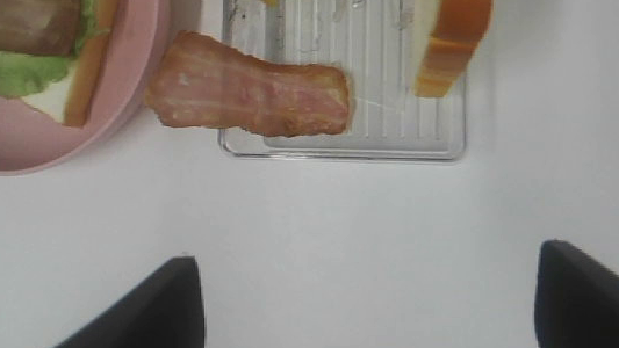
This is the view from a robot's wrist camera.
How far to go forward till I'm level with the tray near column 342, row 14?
25.3cm in the pointing direction.
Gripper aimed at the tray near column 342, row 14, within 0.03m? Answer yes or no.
yes
